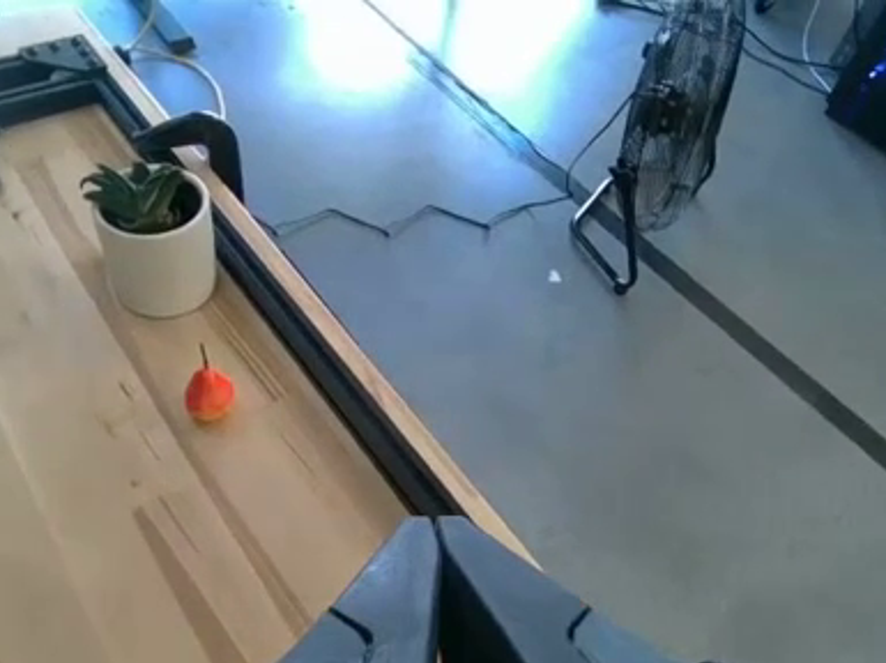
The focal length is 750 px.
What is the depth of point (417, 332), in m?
1.72
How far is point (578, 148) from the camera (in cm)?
222.1
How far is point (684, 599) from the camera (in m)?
1.38
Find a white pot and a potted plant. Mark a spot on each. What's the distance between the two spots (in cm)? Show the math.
White pot: pixel (157, 263), depth ~ 48.4 cm
Potted plant: pixel (153, 199), depth ~ 48.1 cm
Offset in the image plane ~ 4.1 cm
Depth offset = 48.4 - 48.1 = 0.3 cm
Distance = sqrt(offset in the image plane**2 + depth offset**2) = sqrt(4.1**2 + 0.3**2) = 4.1 cm
